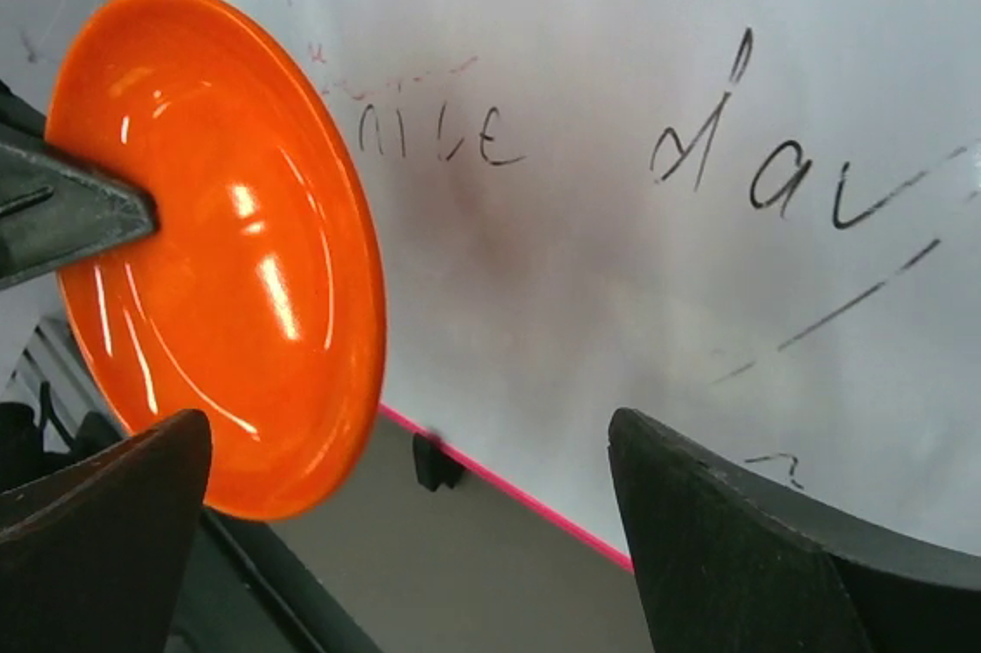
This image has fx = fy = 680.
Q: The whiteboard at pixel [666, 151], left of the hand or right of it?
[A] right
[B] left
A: [A] right
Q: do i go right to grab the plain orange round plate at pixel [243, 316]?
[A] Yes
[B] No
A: [B] No
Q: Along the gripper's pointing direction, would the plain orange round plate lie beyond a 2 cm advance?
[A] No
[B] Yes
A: [B] Yes
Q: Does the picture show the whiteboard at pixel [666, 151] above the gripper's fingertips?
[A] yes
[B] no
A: [A] yes
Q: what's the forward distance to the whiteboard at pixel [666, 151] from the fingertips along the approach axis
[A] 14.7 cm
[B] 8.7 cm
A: [B] 8.7 cm
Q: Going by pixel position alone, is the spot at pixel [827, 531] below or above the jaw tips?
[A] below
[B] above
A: [A] below
